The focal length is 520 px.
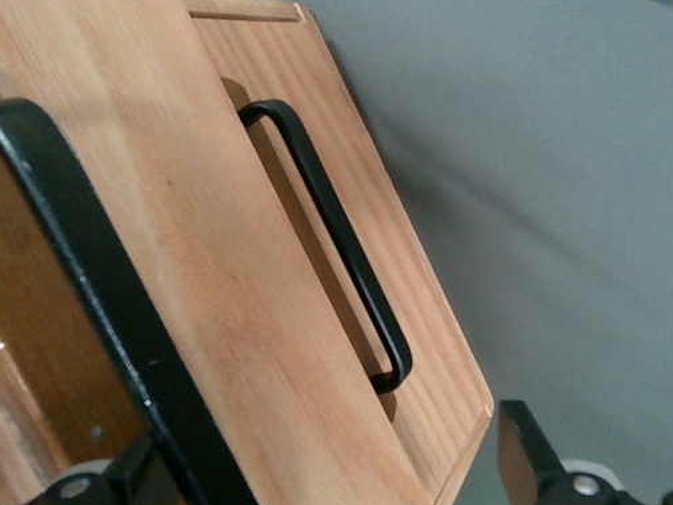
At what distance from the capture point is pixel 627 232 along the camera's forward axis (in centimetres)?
30.5

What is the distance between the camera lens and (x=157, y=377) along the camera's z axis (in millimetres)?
116

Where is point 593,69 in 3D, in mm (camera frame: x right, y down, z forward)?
(149, -106, 283)

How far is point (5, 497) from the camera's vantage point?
0.14 meters

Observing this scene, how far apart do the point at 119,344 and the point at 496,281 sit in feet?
0.98

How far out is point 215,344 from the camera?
163mm

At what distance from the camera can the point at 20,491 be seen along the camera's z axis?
0.14m

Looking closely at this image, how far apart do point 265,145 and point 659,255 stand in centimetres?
24.3

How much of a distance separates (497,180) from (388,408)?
16.4 centimetres

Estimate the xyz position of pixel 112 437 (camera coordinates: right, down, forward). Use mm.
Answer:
(-65, 54, 155)

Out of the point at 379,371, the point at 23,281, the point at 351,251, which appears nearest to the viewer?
the point at 23,281

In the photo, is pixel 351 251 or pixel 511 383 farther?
pixel 511 383

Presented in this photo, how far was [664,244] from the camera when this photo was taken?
0.972ft

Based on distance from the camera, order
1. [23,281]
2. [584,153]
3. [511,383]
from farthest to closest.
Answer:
1. [511,383]
2. [584,153]
3. [23,281]

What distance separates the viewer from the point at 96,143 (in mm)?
155

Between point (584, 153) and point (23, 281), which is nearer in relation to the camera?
point (23, 281)

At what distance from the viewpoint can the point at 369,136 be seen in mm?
375

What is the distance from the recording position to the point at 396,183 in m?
0.38

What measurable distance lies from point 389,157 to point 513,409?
0.27m

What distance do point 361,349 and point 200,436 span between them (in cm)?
16.3

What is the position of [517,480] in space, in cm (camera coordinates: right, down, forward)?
(4.2, 5.2, 11.7)

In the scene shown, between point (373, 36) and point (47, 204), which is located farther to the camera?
point (373, 36)

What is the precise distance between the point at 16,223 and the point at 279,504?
0.365ft
